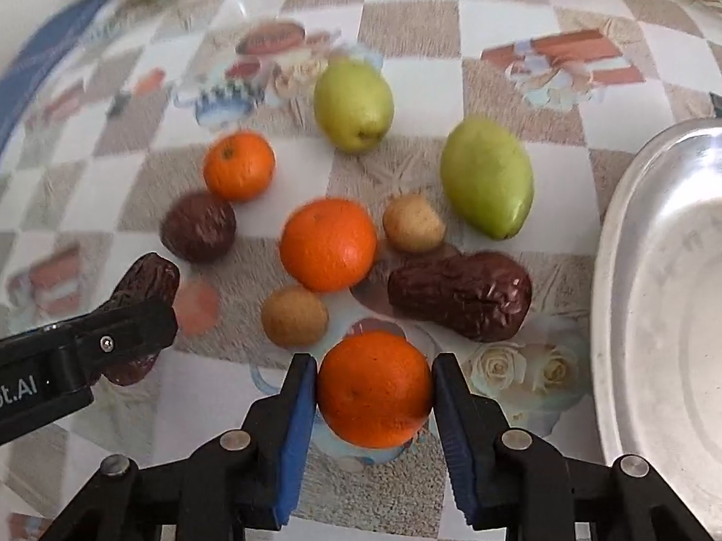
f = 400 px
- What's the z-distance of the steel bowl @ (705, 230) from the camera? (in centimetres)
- 15.4 centimetres
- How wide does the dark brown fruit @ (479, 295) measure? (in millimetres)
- 29 millimetres
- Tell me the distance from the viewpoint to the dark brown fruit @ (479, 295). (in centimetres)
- 13.5 centimetres
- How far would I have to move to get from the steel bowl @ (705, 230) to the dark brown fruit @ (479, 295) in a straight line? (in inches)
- 5.5 inches
